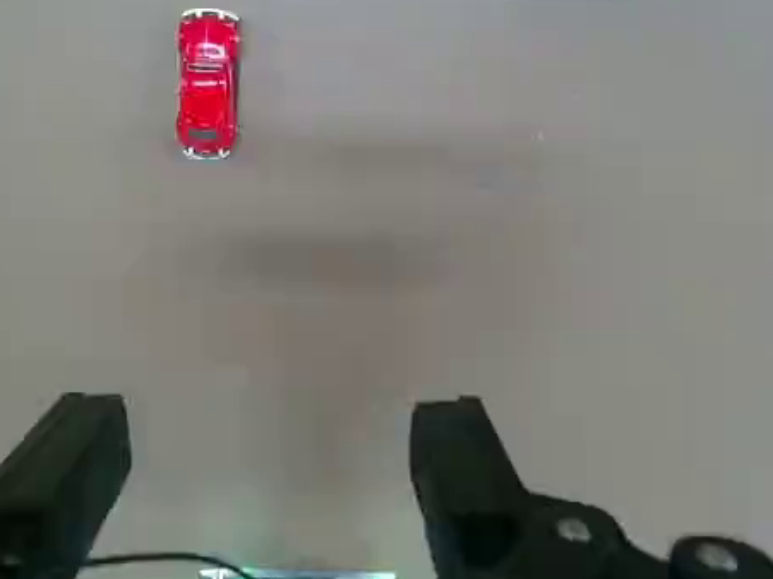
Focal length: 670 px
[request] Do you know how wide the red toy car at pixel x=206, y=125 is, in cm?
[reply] 4cm
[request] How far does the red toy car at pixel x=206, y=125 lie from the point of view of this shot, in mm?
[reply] 509mm
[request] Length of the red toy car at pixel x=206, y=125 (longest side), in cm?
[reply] 12cm
